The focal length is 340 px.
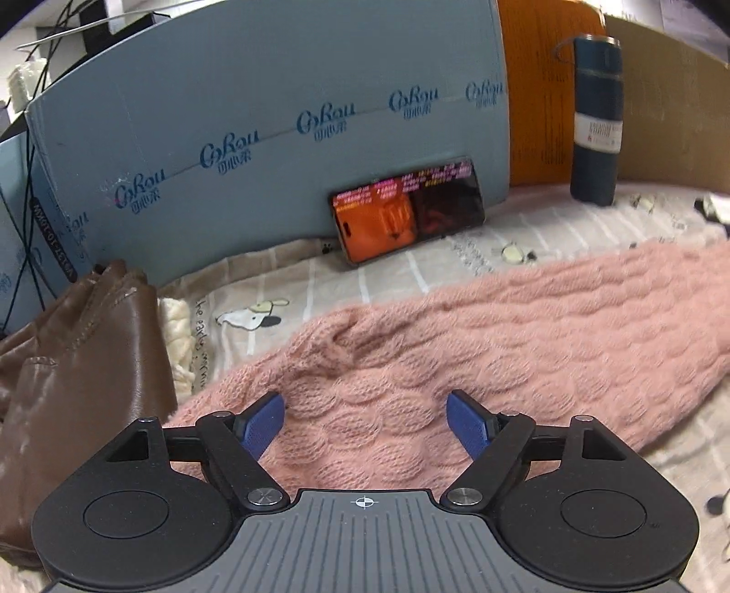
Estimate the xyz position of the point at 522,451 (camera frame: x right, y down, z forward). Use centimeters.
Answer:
(4.0, 3.5, 7.7)

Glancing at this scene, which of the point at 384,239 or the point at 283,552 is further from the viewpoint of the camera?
the point at 384,239

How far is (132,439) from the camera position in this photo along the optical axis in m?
0.077

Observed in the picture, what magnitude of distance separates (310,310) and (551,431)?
0.209 metres

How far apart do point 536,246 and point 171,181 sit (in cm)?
33.7

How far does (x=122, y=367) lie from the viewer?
16.6 centimetres

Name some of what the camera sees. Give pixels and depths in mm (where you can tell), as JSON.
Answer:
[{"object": "orange box", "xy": [543, 91], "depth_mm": 326}, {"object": "pink knitted sweater", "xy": [479, 347]}, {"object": "printed bedsheet", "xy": [402, 269], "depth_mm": 293}, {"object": "dark blue flask", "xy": [596, 119], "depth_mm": 280}, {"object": "brown leather garment", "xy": [78, 374], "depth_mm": 170}, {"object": "blue box", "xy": [274, 137], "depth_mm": 252}]

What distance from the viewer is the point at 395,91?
0.261 meters

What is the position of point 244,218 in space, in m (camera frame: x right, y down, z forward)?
(-0.109, -0.086, 0.283)

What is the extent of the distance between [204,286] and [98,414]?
0.166 m

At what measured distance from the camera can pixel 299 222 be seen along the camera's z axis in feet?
1.003

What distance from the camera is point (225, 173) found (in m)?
0.254

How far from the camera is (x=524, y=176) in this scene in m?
0.407

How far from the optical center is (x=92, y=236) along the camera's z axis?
0.230 metres

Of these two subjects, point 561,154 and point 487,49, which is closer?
point 487,49

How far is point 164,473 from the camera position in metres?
0.061

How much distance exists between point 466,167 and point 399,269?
0.141 m

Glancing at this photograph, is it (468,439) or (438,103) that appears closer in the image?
(468,439)
